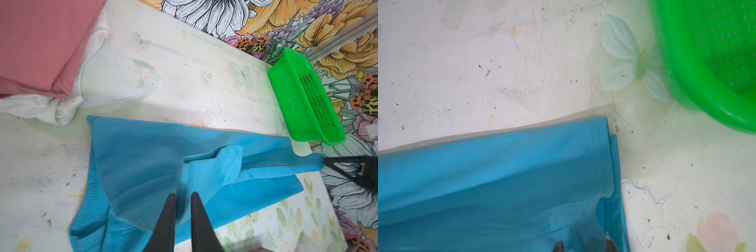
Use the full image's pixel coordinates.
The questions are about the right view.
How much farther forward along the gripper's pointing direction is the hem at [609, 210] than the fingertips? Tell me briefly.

The hem at [609, 210]: 7.8 cm.

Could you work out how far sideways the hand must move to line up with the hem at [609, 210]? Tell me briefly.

About 2.9 cm to the right.

